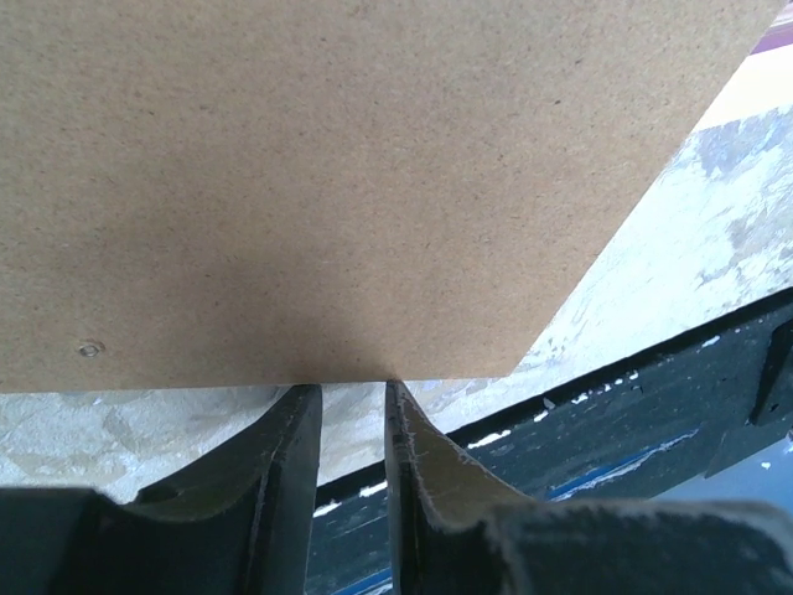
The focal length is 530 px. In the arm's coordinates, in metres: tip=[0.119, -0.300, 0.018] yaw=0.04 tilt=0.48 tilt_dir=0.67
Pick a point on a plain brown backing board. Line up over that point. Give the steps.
Plain brown backing board: pixel (262, 191)
Where the gripper would land: (345, 377)
Error right in the picture ≈ -0.020 m
Error up in the picture ≈ 0.064 m
Picture right, in the arm's axes = (cos(yaw), sin(yaw)) = (cos(0.04), sin(0.04)) = (0.999, 0.040)
Picture up, in the arm's axes = (-sin(yaw), cos(yaw)) = (-0.040, 0.999)
Move = error right * picture right + error up * picture up = -0.020 * (0.999, 0.040) + 0.064 * (-0.040, 0.999) = (-0.023, 0.063) m
New position = tip + move = (0.119, -0.300) + (-0.023, 0.063) = (0.096, -0.237) m
Length of the move = sqrt((-0.023)^2 + 0.063^2) = 0.067 m
Lined up before the move (within 0.02 m)? 0.067 >= 0.02, so no
